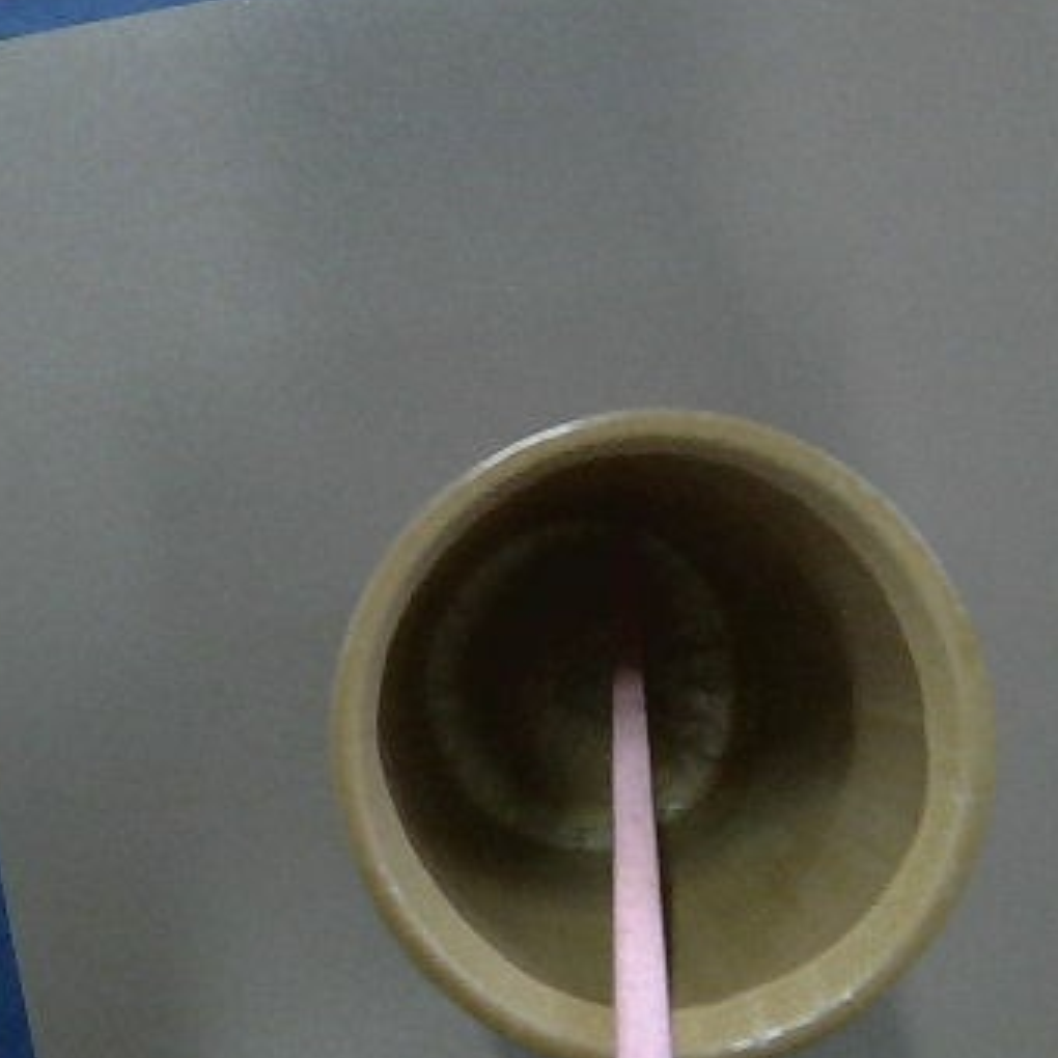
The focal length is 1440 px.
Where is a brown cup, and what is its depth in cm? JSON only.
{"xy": [844, 888], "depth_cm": 19.5}
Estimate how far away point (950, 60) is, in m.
0.303
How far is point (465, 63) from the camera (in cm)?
30.4
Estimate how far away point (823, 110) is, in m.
0.304
